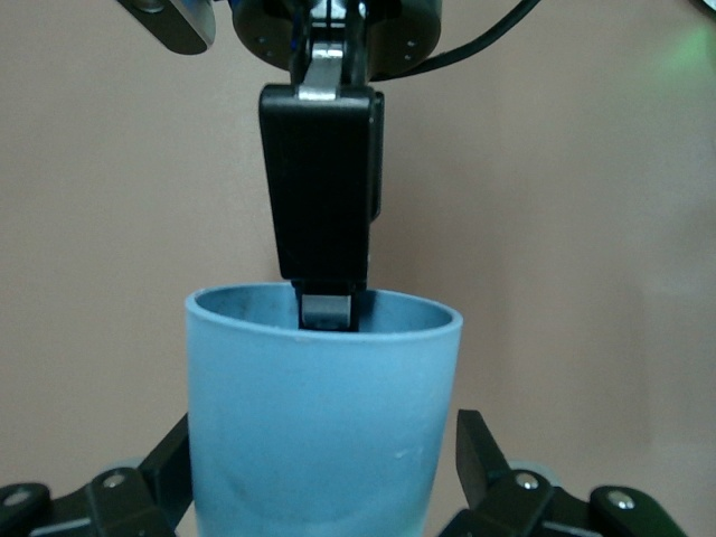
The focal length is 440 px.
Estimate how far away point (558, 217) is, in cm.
49.2
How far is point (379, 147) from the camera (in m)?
0.153
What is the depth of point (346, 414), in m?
0.110
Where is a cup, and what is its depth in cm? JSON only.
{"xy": [317, 427], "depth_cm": 10.9}
